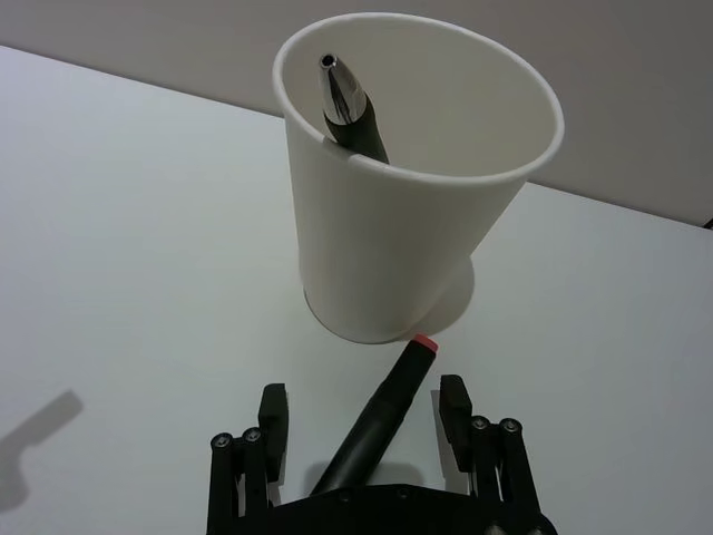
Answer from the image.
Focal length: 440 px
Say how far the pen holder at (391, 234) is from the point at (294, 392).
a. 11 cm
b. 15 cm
a.
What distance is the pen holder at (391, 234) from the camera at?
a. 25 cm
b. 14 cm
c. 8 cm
b.
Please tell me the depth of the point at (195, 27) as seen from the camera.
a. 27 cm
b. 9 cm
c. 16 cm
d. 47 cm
a.
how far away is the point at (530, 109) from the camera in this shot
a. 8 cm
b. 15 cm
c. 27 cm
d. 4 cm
b.
